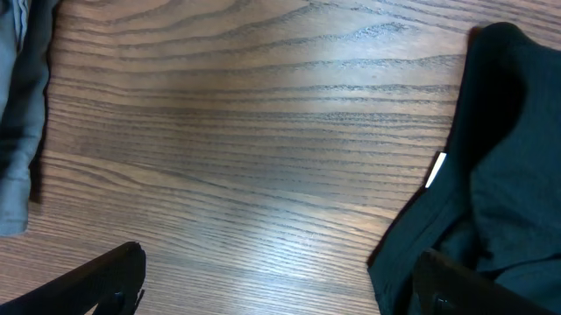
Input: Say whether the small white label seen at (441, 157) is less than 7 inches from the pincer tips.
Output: Yes
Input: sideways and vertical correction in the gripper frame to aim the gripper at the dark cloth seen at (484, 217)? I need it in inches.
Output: It's 5.6 inches to the right and 2.1 inches down.
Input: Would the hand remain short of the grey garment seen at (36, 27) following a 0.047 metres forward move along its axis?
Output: Yes
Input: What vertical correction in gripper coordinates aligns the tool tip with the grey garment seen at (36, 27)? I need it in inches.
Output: It's 2.7 inches up.
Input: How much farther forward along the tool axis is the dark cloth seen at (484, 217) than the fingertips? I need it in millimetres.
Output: Around 89 millimetres forward.
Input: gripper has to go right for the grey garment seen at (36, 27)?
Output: No
